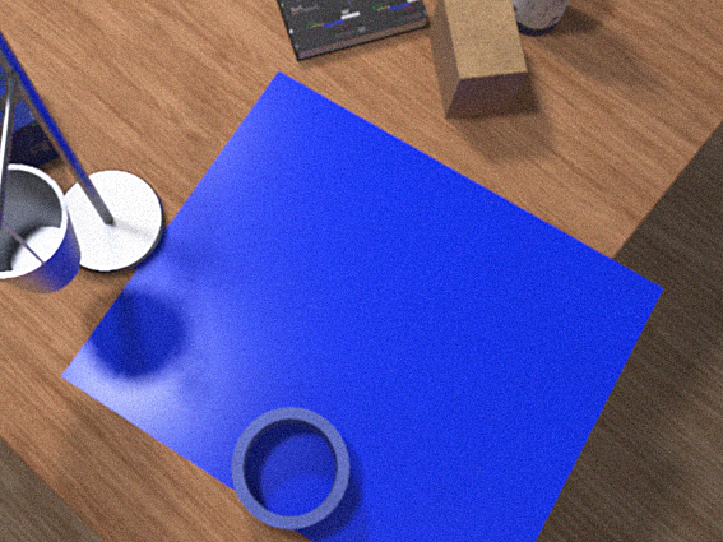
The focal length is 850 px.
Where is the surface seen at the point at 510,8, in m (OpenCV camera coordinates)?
(0.136, -0.240, 0.782)

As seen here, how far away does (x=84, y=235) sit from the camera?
76.1 cm

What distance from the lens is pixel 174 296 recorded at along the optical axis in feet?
2.515

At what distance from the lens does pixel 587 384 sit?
0.775m

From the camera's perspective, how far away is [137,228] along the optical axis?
767mm

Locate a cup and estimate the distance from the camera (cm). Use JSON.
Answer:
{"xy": [28, 218], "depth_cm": 61.5}

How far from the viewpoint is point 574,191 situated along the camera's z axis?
82.4 cm

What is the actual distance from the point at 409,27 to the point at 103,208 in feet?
1.164

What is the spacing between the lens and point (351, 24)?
0.835 m

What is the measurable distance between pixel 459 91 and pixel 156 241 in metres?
0.309

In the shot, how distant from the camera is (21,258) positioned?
2.045 ft

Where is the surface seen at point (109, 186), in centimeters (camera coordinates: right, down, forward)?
(-23.4, -7.8, 77.5)

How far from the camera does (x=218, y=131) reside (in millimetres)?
814

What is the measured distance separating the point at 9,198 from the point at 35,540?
118.8cm
